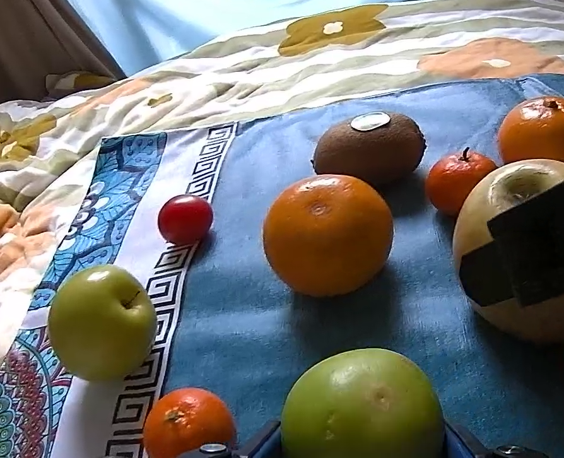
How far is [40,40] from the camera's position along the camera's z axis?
1.490 m

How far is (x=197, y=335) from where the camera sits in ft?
0.750

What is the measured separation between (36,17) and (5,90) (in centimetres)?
30.2

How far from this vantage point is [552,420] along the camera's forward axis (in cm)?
13.9

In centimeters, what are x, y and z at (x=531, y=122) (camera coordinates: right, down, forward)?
(12.6, -6.1, 21.7)

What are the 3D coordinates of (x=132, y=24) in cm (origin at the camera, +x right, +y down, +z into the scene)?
(-56.1, -75.7, 154.8)

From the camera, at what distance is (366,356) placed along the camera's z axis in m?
0.126

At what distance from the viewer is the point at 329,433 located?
112mm

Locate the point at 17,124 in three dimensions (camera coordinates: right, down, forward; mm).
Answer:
(-813, -353, 1259)

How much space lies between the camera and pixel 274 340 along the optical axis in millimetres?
211

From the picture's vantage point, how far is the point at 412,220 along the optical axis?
0.245 meters

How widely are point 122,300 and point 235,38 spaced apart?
3.883 ft

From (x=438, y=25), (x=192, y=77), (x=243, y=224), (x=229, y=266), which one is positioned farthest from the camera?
(x=192, y=77)

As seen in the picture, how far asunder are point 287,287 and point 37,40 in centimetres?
173.8

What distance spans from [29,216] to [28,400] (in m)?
0.792

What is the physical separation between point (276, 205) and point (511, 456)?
6.05 inches

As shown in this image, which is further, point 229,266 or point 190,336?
point 229,266

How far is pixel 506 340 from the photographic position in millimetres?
171

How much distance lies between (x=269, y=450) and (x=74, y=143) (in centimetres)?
109.5

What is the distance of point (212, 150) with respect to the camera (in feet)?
1.239

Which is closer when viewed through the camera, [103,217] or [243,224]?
[243,224]

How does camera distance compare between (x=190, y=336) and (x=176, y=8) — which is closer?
(x=190, y=336)

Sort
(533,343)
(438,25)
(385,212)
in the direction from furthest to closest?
(438,25) → (385,212) → (533,343)
